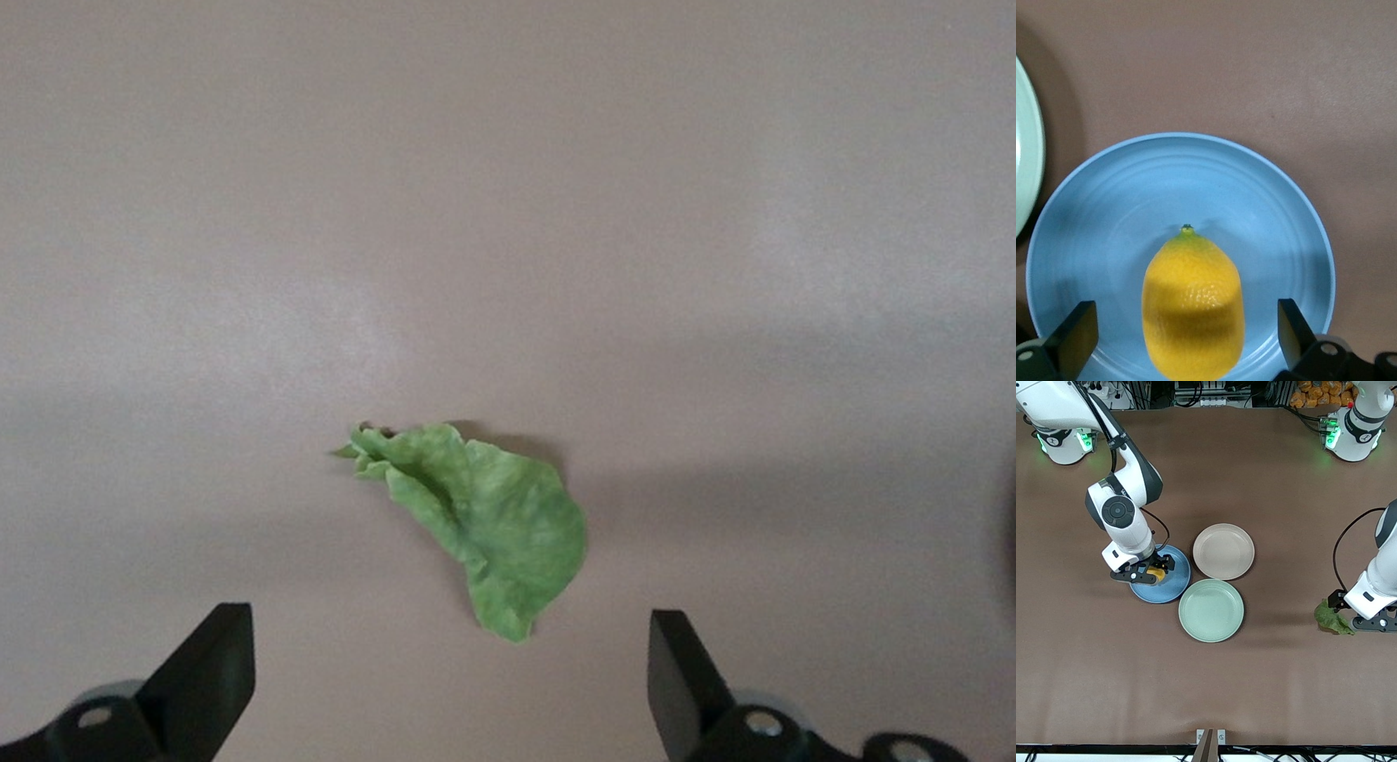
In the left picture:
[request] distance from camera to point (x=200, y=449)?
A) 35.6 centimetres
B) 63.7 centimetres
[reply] A
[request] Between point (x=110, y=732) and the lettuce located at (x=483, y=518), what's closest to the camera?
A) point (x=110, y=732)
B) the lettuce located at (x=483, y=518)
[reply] A
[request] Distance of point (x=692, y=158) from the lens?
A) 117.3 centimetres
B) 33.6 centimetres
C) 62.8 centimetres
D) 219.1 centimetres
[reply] B
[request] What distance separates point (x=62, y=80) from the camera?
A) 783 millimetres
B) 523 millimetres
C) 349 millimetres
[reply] C
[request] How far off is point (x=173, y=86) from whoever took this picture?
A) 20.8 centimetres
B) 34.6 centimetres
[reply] B
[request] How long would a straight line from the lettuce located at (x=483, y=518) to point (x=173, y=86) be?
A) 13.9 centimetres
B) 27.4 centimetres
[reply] B
